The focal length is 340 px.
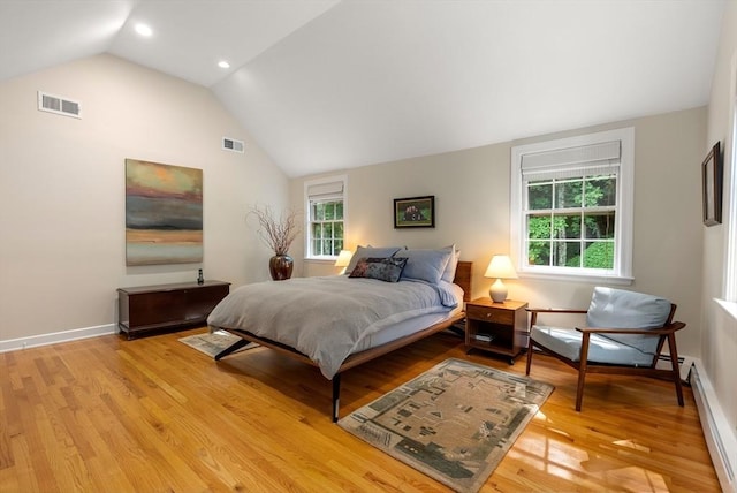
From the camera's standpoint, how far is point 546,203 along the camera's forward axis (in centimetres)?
367

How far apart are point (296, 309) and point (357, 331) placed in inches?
20.4

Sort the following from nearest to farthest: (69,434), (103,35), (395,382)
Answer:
1. (69,434)
2. (395,382)
3. (103,35)

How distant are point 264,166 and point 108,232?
98.6 inches

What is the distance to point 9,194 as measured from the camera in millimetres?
3504

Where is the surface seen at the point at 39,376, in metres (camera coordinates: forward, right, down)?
(2.90, -2.82, 1.11)

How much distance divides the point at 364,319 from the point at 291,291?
2.57 feet

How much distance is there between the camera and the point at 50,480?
5.52 ft

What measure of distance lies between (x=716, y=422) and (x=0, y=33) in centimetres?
540

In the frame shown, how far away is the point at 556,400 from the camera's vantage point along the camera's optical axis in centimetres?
252

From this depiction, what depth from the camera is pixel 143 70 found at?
14.5 feet

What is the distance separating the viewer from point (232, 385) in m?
2.76

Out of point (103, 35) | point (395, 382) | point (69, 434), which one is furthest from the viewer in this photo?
point (103, 35)

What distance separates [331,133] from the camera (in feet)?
15.8

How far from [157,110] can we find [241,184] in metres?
1.49

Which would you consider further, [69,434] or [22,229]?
[22,229]

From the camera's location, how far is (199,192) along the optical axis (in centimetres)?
497

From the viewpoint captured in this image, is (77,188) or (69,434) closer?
(69,434)

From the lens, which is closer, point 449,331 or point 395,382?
point 395,382

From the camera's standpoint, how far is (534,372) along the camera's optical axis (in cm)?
303

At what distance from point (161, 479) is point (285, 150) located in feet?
15.9

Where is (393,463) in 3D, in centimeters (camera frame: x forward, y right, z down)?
(182, 13, 117)

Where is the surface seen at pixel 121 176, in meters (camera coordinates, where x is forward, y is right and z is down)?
(4.27, -3.11, -0.88)
